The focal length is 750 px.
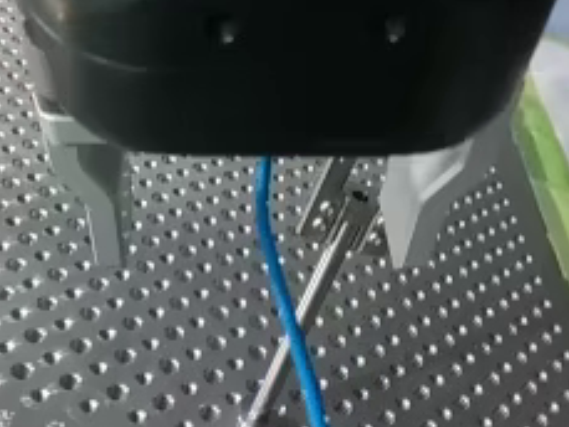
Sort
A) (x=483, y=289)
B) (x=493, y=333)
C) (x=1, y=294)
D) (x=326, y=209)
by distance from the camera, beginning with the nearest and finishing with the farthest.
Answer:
(x=326, y=209)
(x=1, y=294)
(x=493, y=333)
(x=483, y=289)

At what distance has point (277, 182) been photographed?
469 millimetres

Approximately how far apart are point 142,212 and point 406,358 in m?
0.157

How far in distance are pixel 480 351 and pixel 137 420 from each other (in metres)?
0.192

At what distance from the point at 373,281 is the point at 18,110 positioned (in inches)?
9.21

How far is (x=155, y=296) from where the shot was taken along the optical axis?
1.176 ft

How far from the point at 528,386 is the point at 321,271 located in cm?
18.2

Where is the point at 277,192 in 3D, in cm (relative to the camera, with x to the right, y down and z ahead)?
(-0.5, -1.3, 46.2)

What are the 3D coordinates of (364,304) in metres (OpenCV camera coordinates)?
(0.041, 0.048, 0.403)

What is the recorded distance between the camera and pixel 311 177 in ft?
1.598

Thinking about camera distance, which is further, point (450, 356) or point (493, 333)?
point (493, 333)

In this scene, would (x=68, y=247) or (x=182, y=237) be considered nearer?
(x=68, y=247)

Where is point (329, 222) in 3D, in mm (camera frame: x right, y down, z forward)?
(15, 3, 251)

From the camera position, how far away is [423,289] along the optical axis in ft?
1.409

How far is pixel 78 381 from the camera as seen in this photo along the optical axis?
0.307 metres

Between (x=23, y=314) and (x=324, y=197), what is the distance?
16.0 cm

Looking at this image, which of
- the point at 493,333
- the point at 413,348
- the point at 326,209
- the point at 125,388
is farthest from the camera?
the point at 493,333

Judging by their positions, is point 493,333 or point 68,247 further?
point 493,333

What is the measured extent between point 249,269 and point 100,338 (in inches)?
3.83

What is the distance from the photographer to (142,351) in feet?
1.084

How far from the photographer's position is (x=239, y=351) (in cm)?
34.9

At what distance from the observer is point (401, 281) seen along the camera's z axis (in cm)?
43.4

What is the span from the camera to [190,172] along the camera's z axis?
0.450m
